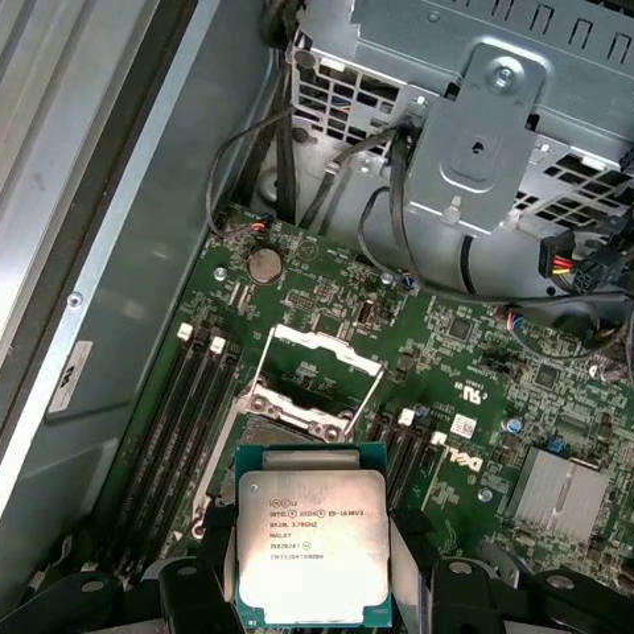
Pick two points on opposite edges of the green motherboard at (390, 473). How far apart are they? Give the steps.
True size ≈ 29.9 cm
Edge pixels: (150, 376), (620, 566)
Size in the image = √((620 - 150)² + (566 - 376)²) = 507 px
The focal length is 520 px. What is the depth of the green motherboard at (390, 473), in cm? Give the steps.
Distance = focal length · true size / size in the image = 520 · 29.9 / 507 = 30.7 cm
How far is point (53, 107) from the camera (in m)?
0.348
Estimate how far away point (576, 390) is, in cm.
31.0
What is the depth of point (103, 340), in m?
0.224
